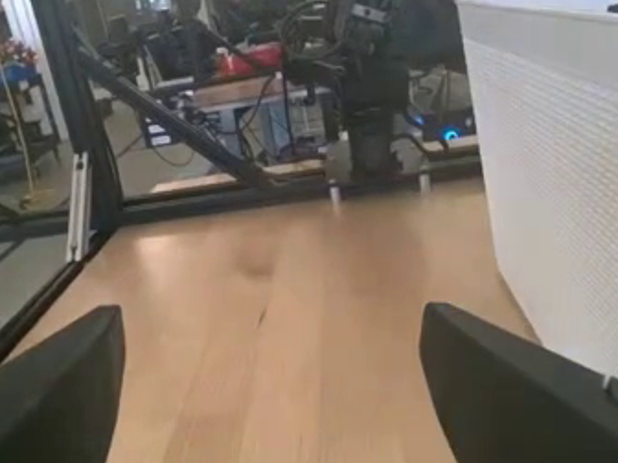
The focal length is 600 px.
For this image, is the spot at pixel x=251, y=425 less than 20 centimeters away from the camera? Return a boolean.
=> False
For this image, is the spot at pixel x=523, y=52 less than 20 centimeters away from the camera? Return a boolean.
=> False
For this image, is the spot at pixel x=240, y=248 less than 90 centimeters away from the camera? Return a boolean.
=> True
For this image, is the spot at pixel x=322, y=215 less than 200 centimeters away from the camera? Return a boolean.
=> True
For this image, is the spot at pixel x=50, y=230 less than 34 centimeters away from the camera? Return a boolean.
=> False
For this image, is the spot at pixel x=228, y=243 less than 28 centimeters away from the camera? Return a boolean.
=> False
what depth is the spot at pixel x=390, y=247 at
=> About 59.0 centimeters.
